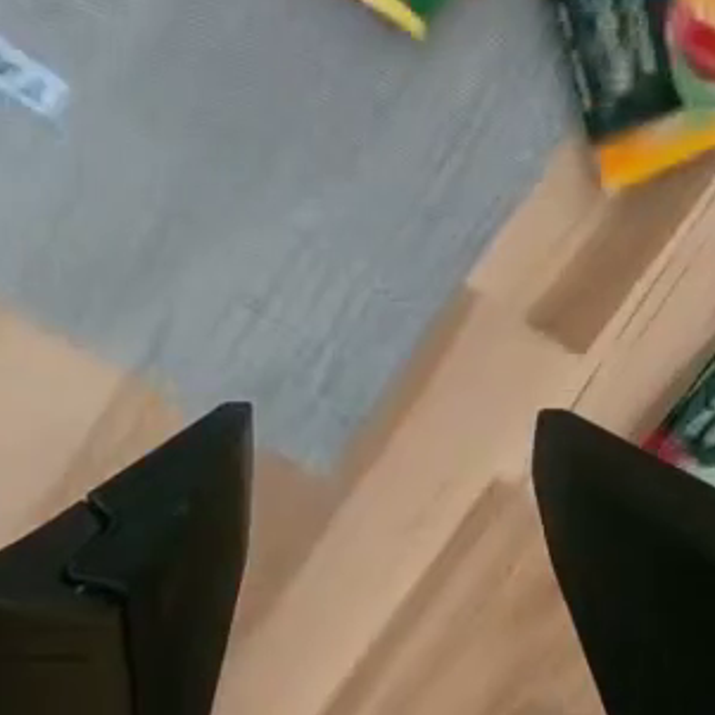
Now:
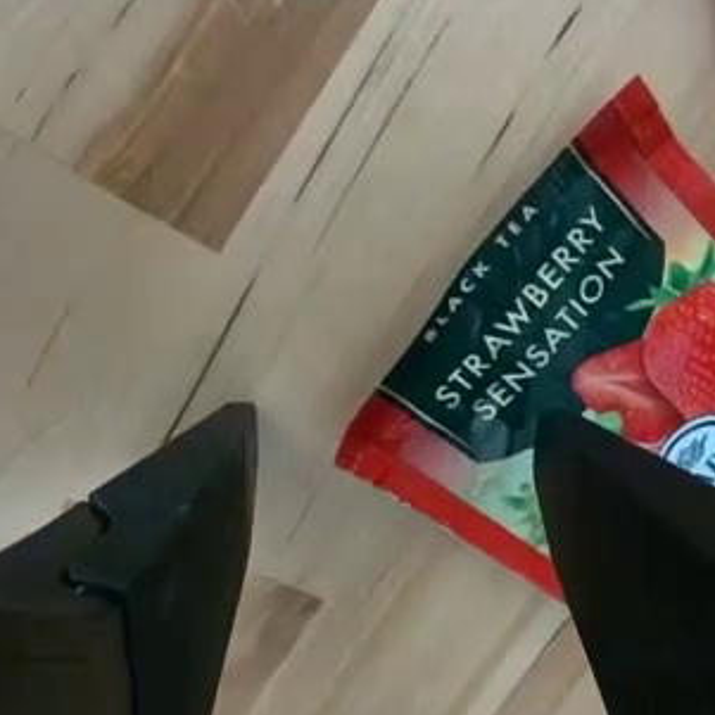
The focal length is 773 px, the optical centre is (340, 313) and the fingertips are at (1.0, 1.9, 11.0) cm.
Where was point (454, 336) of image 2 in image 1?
[696, 401]
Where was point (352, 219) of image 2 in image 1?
[648, 339]
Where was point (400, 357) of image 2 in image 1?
[667, 410]
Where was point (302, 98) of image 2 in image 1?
[630, 282]
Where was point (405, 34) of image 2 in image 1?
[682, 251]
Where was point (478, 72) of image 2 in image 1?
out of view
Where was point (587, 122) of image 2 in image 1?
out of view
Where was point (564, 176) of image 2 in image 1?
out of view
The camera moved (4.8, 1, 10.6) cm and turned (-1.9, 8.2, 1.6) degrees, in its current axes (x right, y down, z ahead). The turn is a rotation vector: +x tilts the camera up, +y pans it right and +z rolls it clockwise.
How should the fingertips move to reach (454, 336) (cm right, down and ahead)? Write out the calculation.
In image 1: (696, 401)
Lens distortion: small
Corrected for the turn = (696, 401) rotated by (1.9, -8.2, -1.6) degrees = (570, 363)
Parallax in x = 570 − 454 = 116 px
Pixels from centre = 570 − 340 = 230 px
Depth = (focal length × move right − pixels from centre × move ahead) ÷ parallax = (773 × 4.8 − 230 × 10.6) ÷ 116 = (3710.4 − 2438) ÷ 116 = 1272.4 ÷ 116 = 11.0 cm
Right of the camera = (x − centre x) × depth ÷ focal length = (454 − 340) × 11.0 ÷ 773 = 1.6 cm
Down from the camera = (y − centre y) × depth ÷ focal length = (336 − 313) × 11.0 ÷ 773 = 0.3 cm
Offset = (right, down, depth) − fingertips = (1.6, 0.3, 11.0) − (1.0, 1.9, 11.0) = (0.6, -1.6, 0.0) cm
Between the fingers? maybe
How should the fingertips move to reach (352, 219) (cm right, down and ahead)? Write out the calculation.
In image 1: (648, 339)
Lens distortion: small
Corrected for the turn = (648, 339) rotated by (1.9, -8.2, -1.6) degrees = (526, 306)
Parallax in x = 526 − 352 = 174 px
Pixels from centre = 526 − 340 = 186 px
Depth = (focal length × move right − pixels from centre × move ahead) ÷ parallax = (773 × 4.8 − 186 × 10.6) ÷ 174 = (3710.4 − 1971.6) ÷ 174 = 1738.8 ÷ 174 = 10.0 cm
Right of the camera = (x − centre x) × depth ÷ focal length = (352 − 340) × 10.0 ÷ 773 = 0.2 cm
Down from the camera = (y − centre y) × depth ÷ focal length = (219 − 313) × 10.0 ÷ 773 = -1.2 cm
Offset = (right, down, depth) − fingertips = (0.2, -1.2, 10.0) − (1.0, 1.9, 11.0) = (-0.8, -3.1, -1.0) cm
Between the fingers? no
